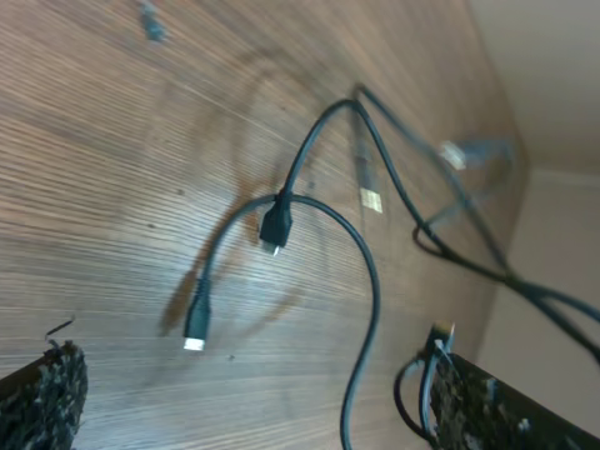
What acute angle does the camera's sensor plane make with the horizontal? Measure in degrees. 53
